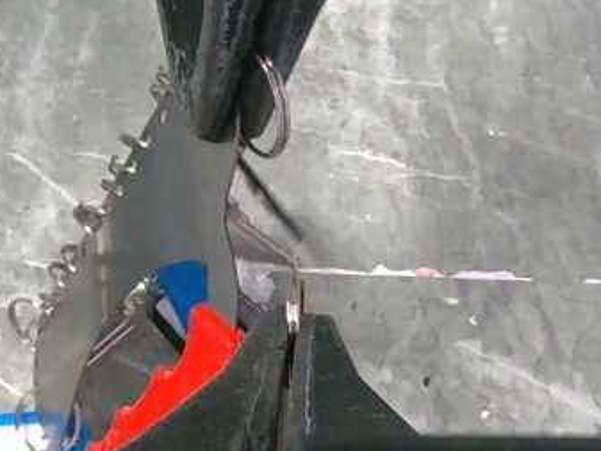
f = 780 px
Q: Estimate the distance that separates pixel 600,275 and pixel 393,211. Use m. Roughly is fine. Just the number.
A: 0.07
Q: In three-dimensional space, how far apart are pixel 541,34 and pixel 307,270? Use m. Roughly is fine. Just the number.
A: 0.11
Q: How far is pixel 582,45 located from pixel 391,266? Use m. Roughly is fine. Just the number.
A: 0.10
